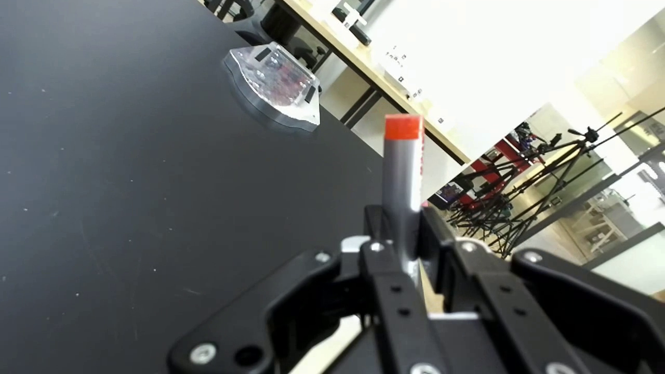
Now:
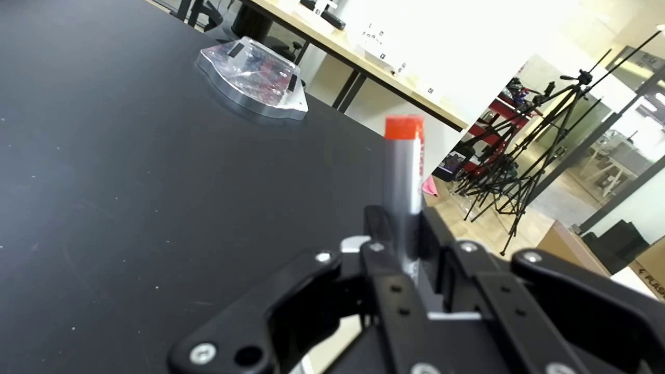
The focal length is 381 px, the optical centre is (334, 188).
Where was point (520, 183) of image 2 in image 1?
[511, 225]
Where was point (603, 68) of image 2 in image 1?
[611, 129]
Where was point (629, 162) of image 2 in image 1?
[621, 224]
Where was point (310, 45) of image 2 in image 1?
[333, 55]
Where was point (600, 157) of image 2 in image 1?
[595, 213]
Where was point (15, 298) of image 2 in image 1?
[32, 258]
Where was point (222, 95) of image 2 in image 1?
[242, 96]
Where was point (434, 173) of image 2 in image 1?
[430, 199]
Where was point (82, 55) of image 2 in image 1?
[121, 38]
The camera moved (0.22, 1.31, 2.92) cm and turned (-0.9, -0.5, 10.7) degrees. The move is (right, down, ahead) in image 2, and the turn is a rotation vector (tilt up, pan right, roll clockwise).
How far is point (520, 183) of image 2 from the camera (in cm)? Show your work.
Same point in image 1: (511, 225)
Lens distortion: small
With the camera's turn undone = (511, 225) rotated by (0.9, 0.5, -10.7) degrees = (518, 185)
Shift in x = 518 − 520 = -2 px, too small to triangulate
Estimated depth ≈ 327.5 cm
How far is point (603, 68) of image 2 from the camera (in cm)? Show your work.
Same point in image 1: (611, 129)
Lens distortion: small
With the camera's turn undone = (611, 129) rotated by (0.9, 0.5, -10.7) degrees = (601, 71)
Shift in y = 71 − 68 = 3 px, too small to triangulate
Estimated depth ≈ 325.3 cm
